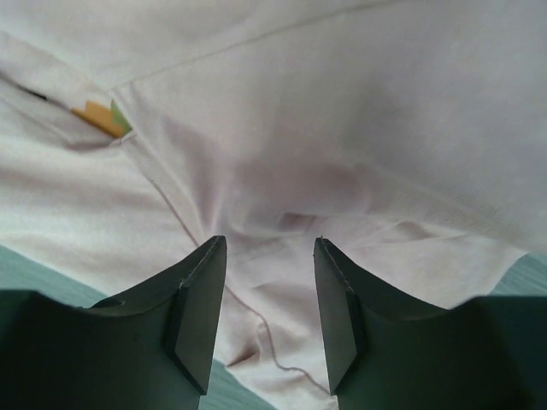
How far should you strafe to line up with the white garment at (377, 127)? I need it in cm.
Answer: Right: 4.6cm.
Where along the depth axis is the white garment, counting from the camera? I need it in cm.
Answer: 14.1cm.
